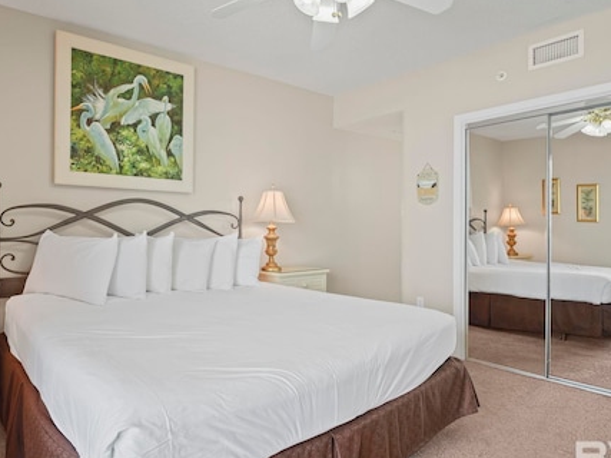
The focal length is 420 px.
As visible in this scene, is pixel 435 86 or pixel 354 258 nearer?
pixel 435 86

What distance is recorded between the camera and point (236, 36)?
10.9 feet

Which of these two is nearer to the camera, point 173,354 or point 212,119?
point 173,354

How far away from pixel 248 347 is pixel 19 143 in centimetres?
234

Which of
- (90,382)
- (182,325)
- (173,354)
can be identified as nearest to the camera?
(90,382)

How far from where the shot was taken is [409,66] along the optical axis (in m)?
4.16

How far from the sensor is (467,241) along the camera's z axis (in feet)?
12.9

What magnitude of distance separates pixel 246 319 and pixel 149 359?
762 millimetres

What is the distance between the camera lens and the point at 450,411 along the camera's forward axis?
7.80 feet

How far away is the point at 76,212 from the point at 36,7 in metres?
1.45

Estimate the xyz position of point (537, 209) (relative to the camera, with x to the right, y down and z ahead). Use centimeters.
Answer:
(182, -15, 359)

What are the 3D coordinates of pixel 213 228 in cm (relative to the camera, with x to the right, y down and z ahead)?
(-88, -1, 390)

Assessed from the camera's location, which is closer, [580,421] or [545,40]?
[580,421]

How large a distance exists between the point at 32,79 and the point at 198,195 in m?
1.56

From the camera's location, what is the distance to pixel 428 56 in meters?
3.92

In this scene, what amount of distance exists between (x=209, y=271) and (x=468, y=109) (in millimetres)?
2658

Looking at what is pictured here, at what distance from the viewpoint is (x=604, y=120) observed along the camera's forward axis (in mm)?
3269

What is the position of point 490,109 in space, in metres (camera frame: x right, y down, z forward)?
(1.53, -1.01, 3.75)

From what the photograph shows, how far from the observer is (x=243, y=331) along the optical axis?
198cm

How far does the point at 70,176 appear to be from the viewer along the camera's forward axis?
117 inches

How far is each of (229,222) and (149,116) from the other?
4.00 ft

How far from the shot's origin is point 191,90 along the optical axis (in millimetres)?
3639

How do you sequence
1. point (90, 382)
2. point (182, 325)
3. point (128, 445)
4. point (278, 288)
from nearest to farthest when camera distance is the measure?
1. point (128, 445)
2. point (90, 382)
3. point (182, 325)
4. point (278, 288)
